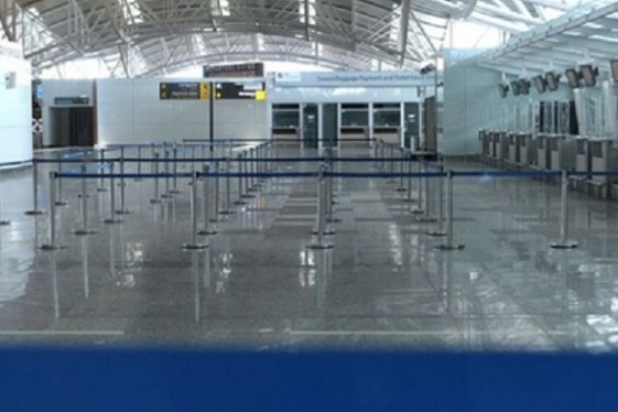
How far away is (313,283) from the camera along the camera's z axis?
10458 mm

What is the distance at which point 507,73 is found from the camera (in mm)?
39500

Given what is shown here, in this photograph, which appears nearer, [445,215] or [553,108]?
[445,215]

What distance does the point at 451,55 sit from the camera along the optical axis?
40893 millimetres

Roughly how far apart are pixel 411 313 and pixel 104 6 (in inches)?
2442

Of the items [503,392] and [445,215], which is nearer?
[503,392]

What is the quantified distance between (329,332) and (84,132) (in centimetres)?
4849

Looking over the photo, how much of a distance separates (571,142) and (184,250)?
14.1 m

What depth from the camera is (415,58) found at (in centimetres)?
7424

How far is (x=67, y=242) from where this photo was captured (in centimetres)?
1397

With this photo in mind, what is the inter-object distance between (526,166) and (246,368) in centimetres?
2869

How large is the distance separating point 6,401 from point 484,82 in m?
39.2

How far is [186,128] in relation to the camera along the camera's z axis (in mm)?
51594

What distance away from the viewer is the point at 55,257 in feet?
41.2

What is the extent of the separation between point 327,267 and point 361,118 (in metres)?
40.9

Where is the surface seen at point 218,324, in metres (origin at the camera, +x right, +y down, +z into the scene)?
(-0.65, 0.85, 8.35)

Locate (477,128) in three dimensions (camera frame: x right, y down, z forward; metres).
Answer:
(5.96, -2.74, 40.94)

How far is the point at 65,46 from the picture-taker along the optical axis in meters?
74.2

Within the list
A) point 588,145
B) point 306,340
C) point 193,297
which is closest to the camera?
point 306,340

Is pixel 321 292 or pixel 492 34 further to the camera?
pixel 492 34

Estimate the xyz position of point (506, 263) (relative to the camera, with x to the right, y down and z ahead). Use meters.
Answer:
(2.03, 0.60, 11.92)

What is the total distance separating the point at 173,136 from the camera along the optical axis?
169 feet

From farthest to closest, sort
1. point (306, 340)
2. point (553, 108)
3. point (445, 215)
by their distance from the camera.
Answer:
point (553, 108)
point (445, 215)
point (306, 340)
